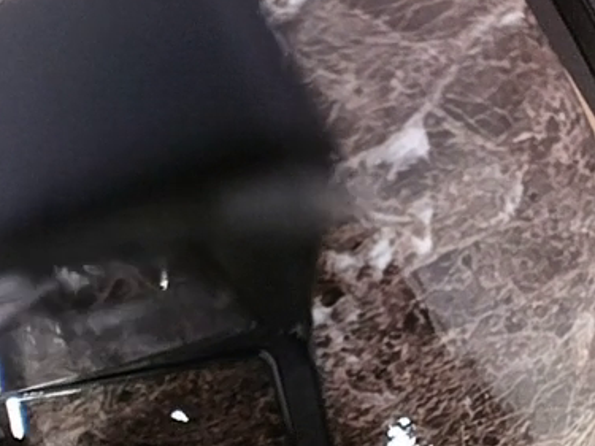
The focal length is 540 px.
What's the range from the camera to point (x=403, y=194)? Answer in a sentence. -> I'd say 9.3 cm.
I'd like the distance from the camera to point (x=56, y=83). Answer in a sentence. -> Its depth is about 8.5 cm.
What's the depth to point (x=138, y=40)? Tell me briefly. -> About 8.6 cm.
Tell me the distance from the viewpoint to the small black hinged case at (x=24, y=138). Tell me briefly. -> Approximately 8.6 cm.
